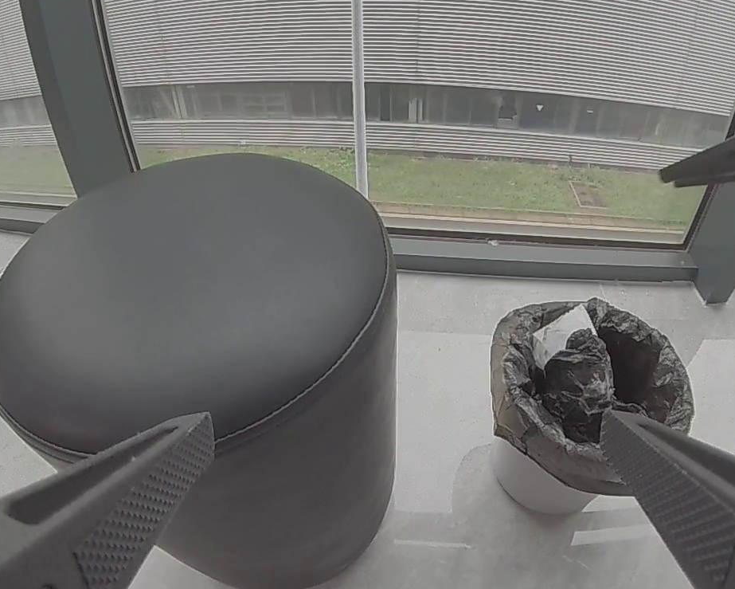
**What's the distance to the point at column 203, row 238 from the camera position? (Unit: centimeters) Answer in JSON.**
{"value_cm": 29}

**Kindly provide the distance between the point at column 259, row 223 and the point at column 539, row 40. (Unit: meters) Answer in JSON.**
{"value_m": 0.65}

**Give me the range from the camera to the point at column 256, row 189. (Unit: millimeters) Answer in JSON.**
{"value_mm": 332}

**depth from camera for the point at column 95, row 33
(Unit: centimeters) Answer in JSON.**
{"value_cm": 68}

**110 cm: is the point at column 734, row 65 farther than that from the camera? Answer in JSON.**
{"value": false}

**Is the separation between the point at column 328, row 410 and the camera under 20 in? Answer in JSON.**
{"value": true}

